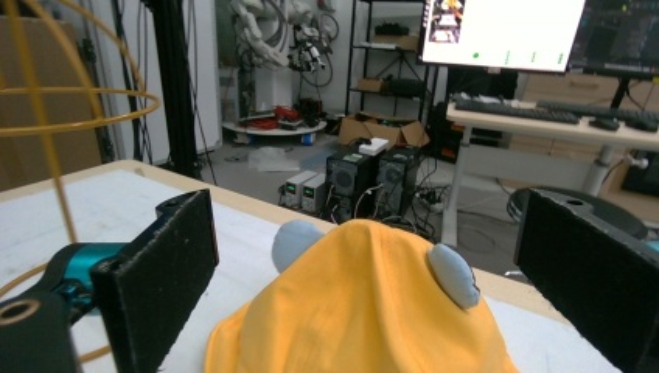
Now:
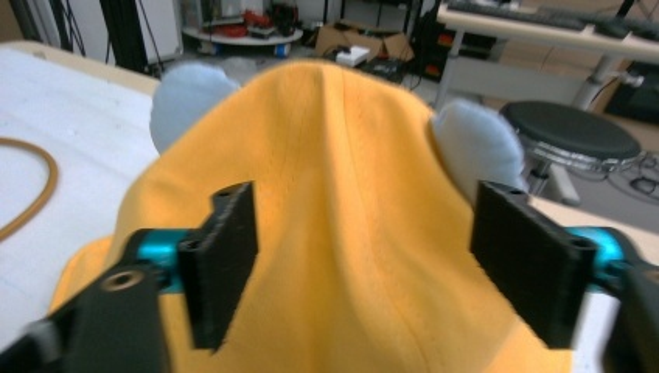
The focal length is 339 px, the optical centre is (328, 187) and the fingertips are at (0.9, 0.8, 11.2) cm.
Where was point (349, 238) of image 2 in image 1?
[387, 319]
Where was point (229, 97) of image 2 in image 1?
[318, 240]
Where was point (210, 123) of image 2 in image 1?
[309, 257]
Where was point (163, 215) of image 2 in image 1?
[285, 305]
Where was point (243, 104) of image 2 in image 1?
[326, 245]
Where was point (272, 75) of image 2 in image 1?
[341, 228]
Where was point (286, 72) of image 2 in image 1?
[349, 227]
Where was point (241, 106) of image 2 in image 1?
[325, 245]
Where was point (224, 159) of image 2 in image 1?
[316, 274]
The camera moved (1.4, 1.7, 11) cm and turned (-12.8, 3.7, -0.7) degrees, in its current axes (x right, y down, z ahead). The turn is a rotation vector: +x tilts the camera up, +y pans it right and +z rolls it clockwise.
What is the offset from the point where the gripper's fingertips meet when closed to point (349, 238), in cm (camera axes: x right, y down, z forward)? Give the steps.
In image 1: (387, 319)
Lens distortion: small, but the parallax is too slight for a reliable depth
Depth by eye ~ 9.9 cm
Right of the camera = (x - centre x) * depth / focal length = (349 - 328) * 9.9 / 339 = 0.6 cm
Down from the camera = (y - centre y) * depth / focal length = (238 - 187) * 9.9 / 339 = 1.5 cm
From the fingertips = (right, down, depth) - fingertips = (0.6, 1.5, 9.9) - (0.9, 0.8, 11.2) = (-0.3, 0.7, -1.3) cm
Between the fingers? yes
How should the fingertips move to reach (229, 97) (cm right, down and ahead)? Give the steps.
In image 1: (318, 240)
Lens distortion: small
Without the rotation = (318, 240) rotated by (12.8, -3.7, 0.7) degrees = (296, 164)
Shift in x = 296 - 229 = 67 px
Pixels from centre = 296 - 328 = -32 px
Depth = (focal length * move right - pixels from centre * move ahead) / shift = (339 * 1.4 - (-32) * 11) / 67 = (474.6 - (-352)) / 67 = 826.6 / 67 = 12.3 cm
Right of the camera = (x - centre x) * depth / focal length = (229 - 328) * 12.3 / 339 = -3.6 cm
Down from the camera = (y - centre y) * depth / focal length = (97 - 187) * 12.3 / 339 = -3.3 cm
From the fingertips = (right, down, depth) - fingertips = (-3.6, -3.3, 12.3) - (0.9, 0.8, 11.2) = (-4.5, -4.1, 1.1) cm
Between the fingers? no
